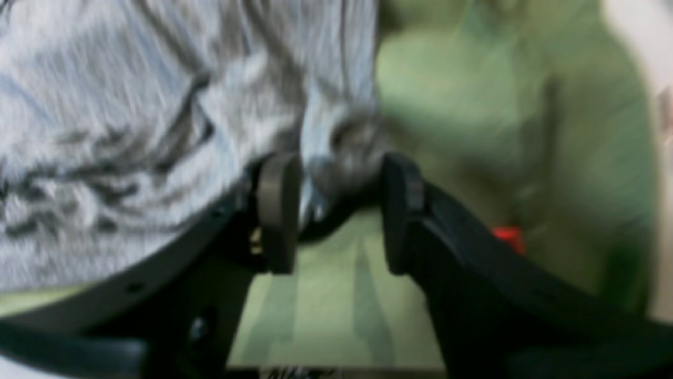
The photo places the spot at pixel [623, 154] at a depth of 13.7 cm.
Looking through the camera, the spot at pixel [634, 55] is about 14.4 cm away.
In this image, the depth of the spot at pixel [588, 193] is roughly 14.0 cm.
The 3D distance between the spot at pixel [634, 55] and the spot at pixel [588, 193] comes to 7.7 cm.
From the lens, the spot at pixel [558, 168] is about 14.4 cm away.
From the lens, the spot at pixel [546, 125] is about 14.3 cm away.
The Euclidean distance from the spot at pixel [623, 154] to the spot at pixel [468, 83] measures 8.1 cm.
